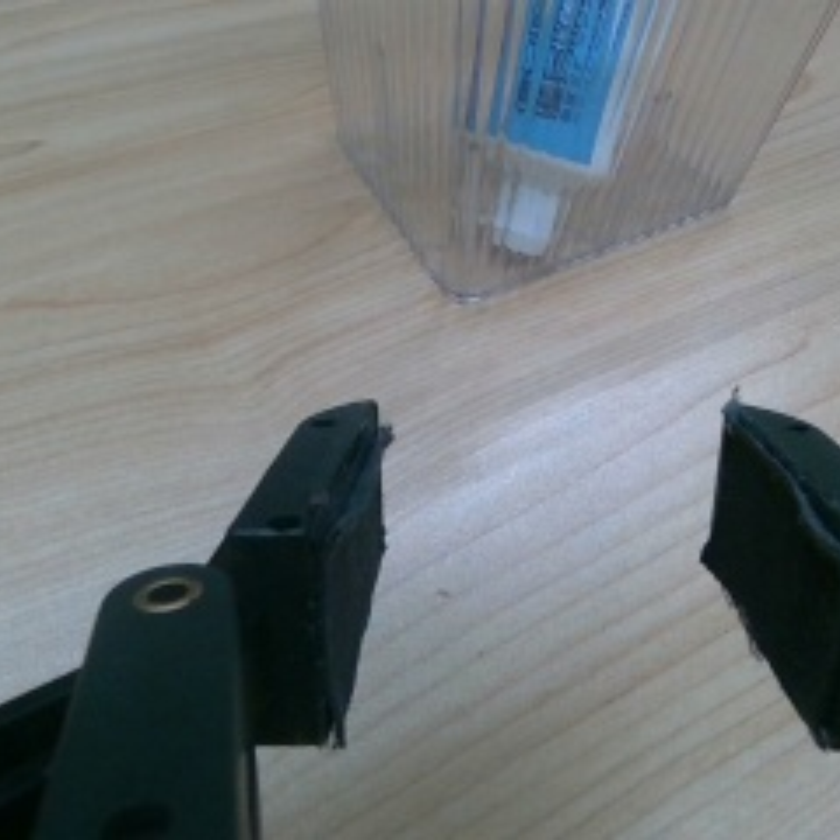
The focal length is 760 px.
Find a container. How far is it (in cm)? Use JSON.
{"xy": [554, 120], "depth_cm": 16.0}
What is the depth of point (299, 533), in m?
0.072
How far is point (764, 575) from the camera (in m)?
0.089
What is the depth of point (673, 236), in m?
0.223
